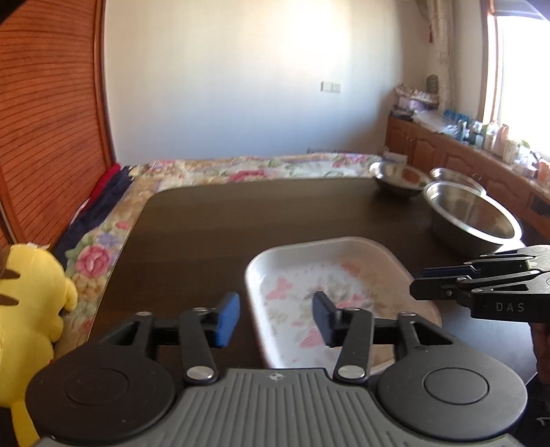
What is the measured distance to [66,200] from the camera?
0.67 metres

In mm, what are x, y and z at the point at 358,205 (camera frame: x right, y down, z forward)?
(129, -55, 395)

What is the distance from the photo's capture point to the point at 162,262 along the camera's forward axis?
27.7 cm

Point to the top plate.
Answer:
(337, 275)

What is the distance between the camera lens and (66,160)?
652 millimetres

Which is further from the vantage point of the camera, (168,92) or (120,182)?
(168,92)

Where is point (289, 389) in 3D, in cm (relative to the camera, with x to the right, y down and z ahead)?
(0.3, 3.7, 5.5)

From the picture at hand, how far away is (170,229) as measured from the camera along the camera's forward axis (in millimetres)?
333

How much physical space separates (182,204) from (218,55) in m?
1.78

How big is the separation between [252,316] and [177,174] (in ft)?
3.64

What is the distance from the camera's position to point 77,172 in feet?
2.40

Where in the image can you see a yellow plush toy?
(31, 309)

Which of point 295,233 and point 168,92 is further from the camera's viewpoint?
point 168,92

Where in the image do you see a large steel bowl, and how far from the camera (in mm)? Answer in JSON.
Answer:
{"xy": [474, 220], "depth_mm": 338}

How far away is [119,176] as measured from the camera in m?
0.98

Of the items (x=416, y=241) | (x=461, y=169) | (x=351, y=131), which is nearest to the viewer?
(x=416, y=241)

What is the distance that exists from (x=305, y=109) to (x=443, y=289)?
6.651ft

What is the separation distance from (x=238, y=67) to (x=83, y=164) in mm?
1407

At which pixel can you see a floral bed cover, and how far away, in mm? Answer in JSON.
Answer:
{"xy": [241, 169], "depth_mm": 1234}

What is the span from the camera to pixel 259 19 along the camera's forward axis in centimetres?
140.6

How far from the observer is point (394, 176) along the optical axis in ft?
1.51
